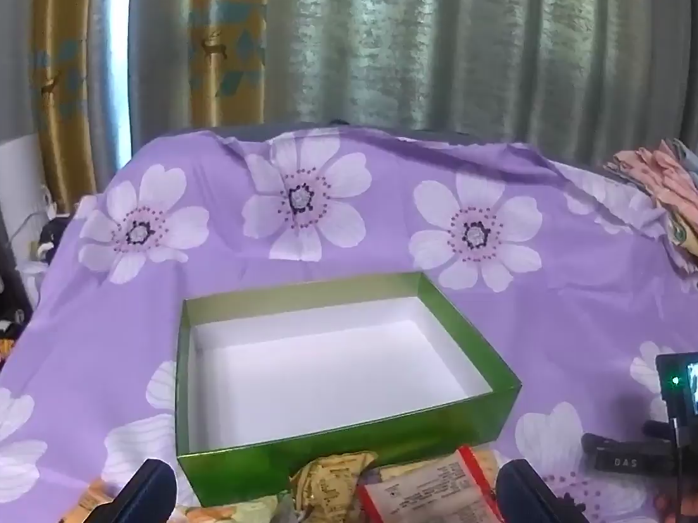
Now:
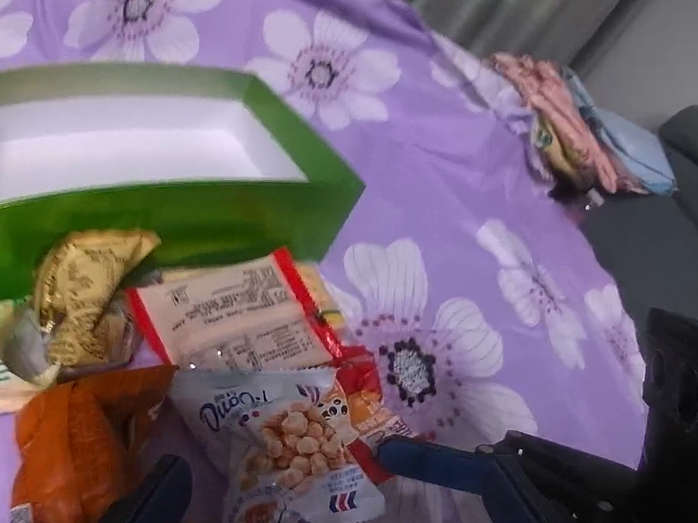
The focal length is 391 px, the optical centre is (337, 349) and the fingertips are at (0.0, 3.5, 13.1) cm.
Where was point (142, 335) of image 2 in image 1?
[370, 517]
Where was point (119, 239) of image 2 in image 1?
[351, 457]
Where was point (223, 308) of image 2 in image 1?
[425, 498]
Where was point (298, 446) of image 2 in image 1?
out of view
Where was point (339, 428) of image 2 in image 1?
out of view
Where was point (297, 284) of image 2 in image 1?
[477, 472]
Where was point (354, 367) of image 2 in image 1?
out of view
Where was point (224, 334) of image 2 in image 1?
[426, 516]
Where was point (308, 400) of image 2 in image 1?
out of view
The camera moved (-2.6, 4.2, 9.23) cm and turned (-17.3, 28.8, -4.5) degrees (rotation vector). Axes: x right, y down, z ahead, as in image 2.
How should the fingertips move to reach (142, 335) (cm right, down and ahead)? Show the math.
In image 1: (370, 517)
Lens distortion: too large to triangulate
Depth by eye: about 17.0 cm
Right of the camera: about -9.3 cm
Down from the camera: about -0.7 cm
Offset = (right, down, depth) - fingertips = (-9.3, -0.7, 17.0) - (0.0, 3.5, 13.1) = (-9.3, -4.2, 3.9) cm
Between the fingers? no
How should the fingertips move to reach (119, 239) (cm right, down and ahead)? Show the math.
In image 1: (351, 457)
Lens distortion: too large to triangulate
Depth by eye: about 15.4 cm
Right of the camera: about -10.0 cm
Down from the camera: about -5.1 cm
Offset = (right, down, depth) - fingertips = (-10.0, -5.1, 15.4) - (0.0, 3.5, 13.1) = (-10.0, -8.6, 2.3) cm
Between the fingers? no
